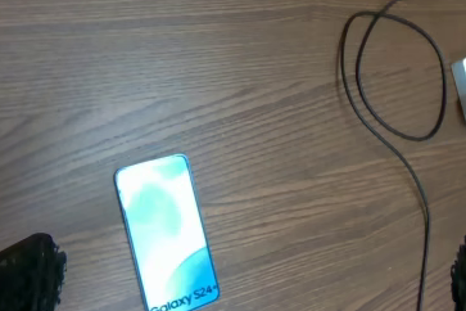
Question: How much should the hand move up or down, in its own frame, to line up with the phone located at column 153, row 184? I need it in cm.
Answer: Down: 18.6 cm

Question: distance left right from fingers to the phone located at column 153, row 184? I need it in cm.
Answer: Left: 11.5 cm

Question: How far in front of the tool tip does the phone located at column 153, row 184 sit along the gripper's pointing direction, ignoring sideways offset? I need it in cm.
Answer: Around 28.2 cm

